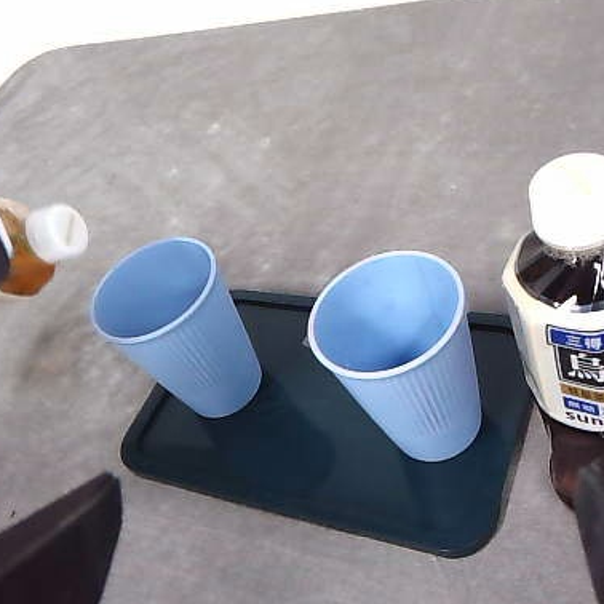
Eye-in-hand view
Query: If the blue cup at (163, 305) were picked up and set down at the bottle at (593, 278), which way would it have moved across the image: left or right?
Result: right
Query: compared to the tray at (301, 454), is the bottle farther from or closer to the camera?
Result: closer
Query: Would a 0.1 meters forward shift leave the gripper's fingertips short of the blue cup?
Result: yes
